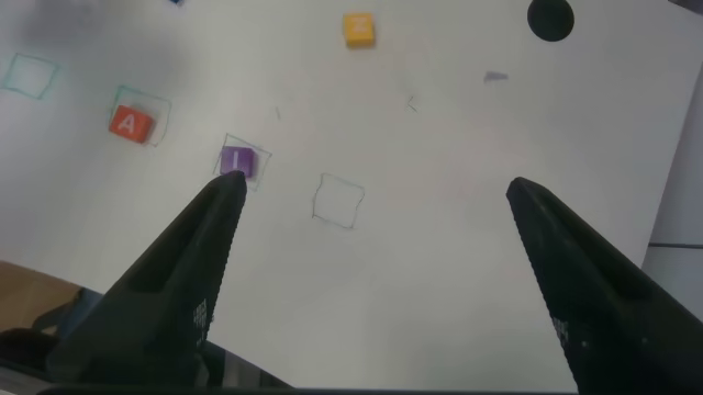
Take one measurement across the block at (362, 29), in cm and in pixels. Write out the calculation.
Actual size ≈ 3.2 cm
Opposite edges: (344, 31), (373, 29)
Size in the image = √((373 - 344)² + (31 - 29)²) = 29 px
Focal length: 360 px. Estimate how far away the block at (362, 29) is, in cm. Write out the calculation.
Distance = focal length × actual size / size in the image = 360 × 3.2 / 29 = 39.7 cm
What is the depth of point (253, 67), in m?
0.388
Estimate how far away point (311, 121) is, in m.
0.391
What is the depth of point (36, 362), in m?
0.394
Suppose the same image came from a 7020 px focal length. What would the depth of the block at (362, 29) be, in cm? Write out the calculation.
Distance = focal length × actual size / size in the image = 7020 × 3.2 / 29 = 774.6 cm
